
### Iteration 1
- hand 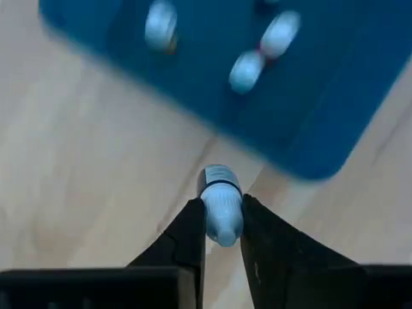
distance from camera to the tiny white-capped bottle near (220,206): 9.5cm.
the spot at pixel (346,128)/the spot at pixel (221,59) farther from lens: The spot at pixel (221,59).
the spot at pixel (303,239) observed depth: 7.0cm.

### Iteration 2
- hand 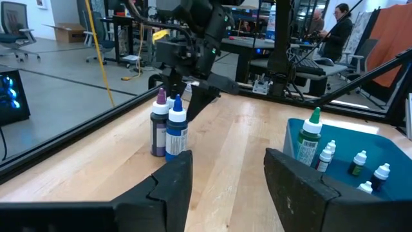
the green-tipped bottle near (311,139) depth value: 32.7cm.
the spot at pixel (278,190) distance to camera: 8.7cm.
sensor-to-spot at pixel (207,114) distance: 54.9cm.

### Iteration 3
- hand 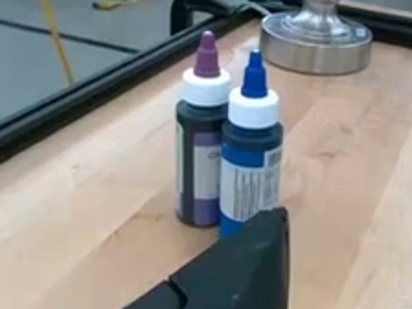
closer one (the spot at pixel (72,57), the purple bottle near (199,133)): The purple bottle near (199,133).
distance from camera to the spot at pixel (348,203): 40.1cm.
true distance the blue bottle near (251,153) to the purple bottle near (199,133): 3.8cm.
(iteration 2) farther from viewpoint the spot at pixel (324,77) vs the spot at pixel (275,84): The spot at pixel (324,77).
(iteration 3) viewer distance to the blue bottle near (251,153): 32.9cm.
